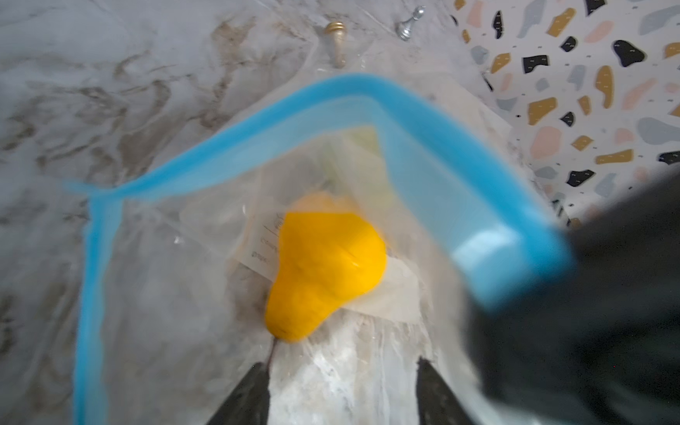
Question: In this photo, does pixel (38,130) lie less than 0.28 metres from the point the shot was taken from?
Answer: Yes

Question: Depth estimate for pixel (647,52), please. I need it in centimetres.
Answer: 42.5

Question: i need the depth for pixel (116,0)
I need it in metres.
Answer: 0.183

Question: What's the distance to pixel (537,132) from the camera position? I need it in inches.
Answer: 21.6

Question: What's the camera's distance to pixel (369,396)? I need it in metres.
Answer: 0.193

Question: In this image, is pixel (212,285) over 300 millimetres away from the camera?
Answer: No

